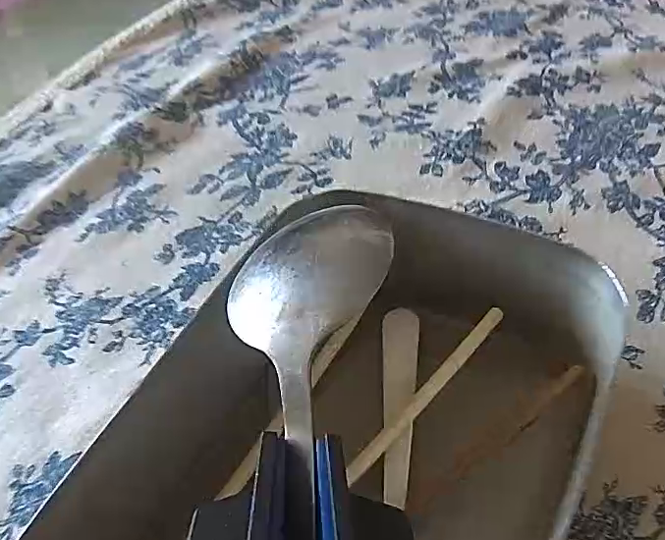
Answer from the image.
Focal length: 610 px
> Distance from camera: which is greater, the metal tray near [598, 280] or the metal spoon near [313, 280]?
metal tray
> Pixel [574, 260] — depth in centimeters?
18.3
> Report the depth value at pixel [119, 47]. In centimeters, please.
49.8
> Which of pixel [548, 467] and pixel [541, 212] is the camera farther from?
pixel [541, 212]
